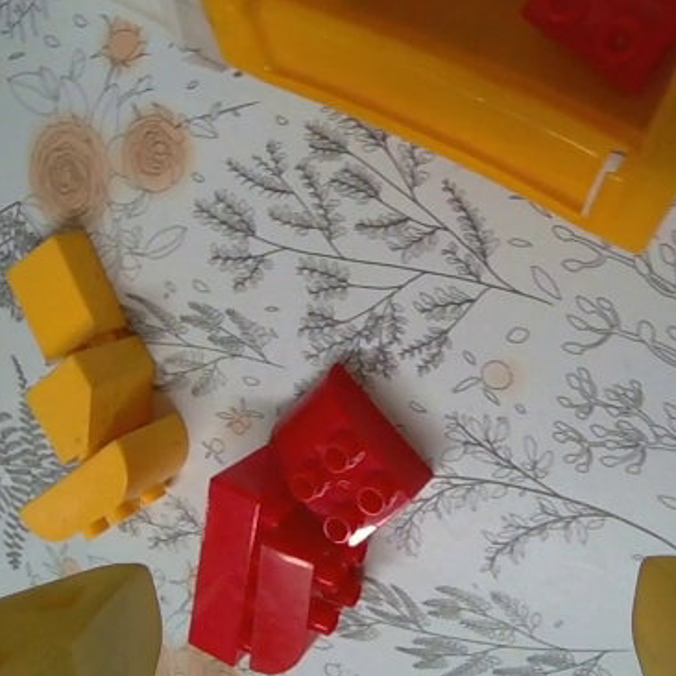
After a quarter turn clockwise of the image, which of the yellow lego at (60, 283) or the orange-yellow brick at (93, 401) lies closer to the left edge? The orange-yellow brick.
Should a rope on the orange-yellow brick at (93, 401) be pulled leftwards to centre it in the frame? No.
